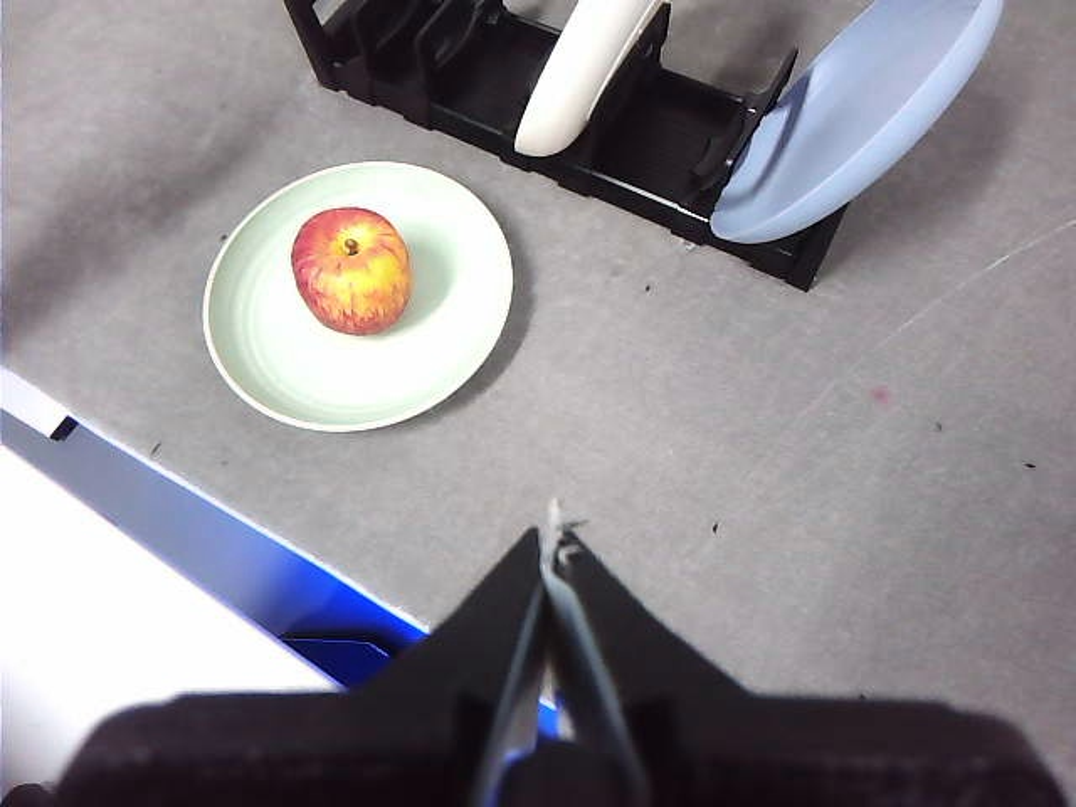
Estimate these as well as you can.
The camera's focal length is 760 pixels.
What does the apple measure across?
2.6 in

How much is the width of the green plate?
7.8 in

